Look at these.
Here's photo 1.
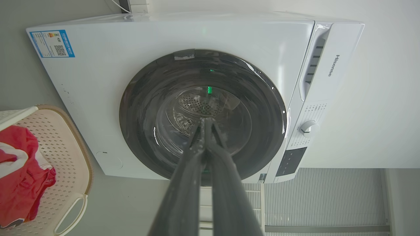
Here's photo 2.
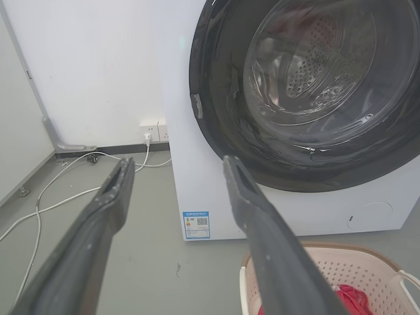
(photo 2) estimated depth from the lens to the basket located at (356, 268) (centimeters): 51.8
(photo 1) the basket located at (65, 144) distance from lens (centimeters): 44.2
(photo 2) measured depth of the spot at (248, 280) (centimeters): 48.5
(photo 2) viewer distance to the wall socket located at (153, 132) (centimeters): 116.6
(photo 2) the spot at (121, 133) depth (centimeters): 117.0
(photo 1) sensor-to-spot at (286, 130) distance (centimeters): 49.9
